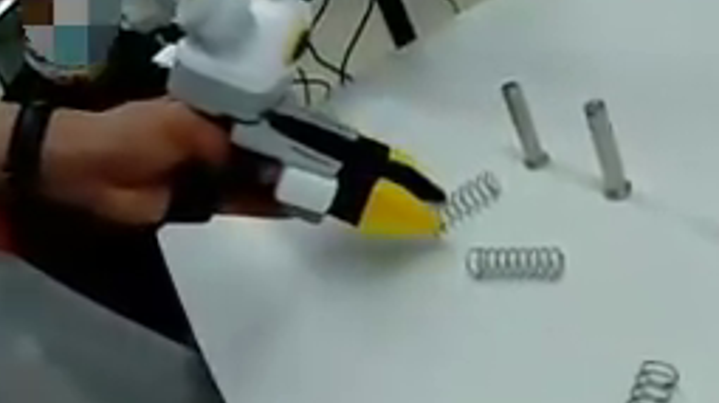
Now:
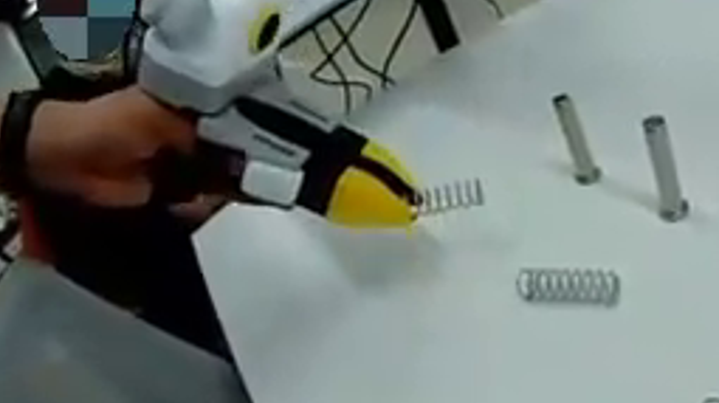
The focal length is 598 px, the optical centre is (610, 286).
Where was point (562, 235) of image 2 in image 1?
[512, 217]
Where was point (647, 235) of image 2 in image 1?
[591, 213]
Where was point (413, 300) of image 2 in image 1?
[369, 283]
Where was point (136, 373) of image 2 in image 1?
[105, 362]
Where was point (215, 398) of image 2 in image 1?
[182, 391]
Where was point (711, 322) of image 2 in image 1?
[653, 294]
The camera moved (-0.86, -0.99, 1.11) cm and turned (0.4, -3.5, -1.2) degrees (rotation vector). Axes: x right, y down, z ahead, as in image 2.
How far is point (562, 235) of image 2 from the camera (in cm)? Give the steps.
Match in image 1: (512, 217)
Lens distortion: small
Corrected for the turn = (512, 217) rotated by (-0.4, 3.5, 1.2) degrees = (551, 220)
Parallax in y = 220 - 235 = -15 px
Pixels from centre = 220 - 286 = -66 px
Depth = (focal length * move down - pixels from centre * move ahead) / parallax = (598 * (-0.99) - (-66) * 1.11) / (-15) = (-592.02 - (-73.26)) / (-15) = -518.76 / (-15) = 34.6 cm
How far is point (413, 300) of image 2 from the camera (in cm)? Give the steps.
Match in image 1: (369, 283)
Lens distortion: too large to triangulate
Depth by eye: about 33.5 cm
